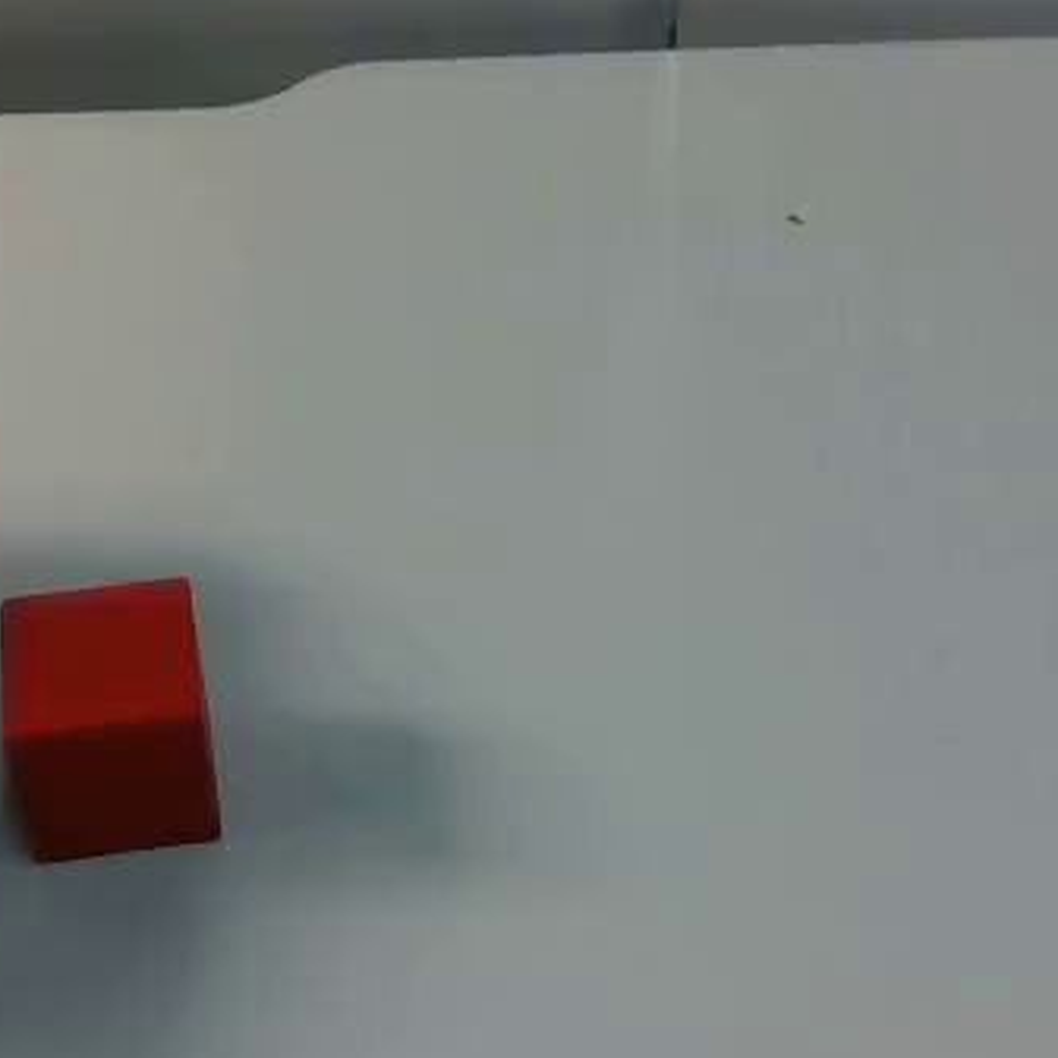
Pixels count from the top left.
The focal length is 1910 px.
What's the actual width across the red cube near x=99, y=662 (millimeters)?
The estimated width of the red cube near x=99, y=662 is 48 millimeters.

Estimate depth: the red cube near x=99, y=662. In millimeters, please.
The red cube near x=99, y=662 has a depth from the camera of 472 millimeters.

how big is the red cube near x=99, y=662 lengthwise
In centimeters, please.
Based on the photo, the length of the red cube near x=99, y=662 is estimated at 6.8 centimeters.

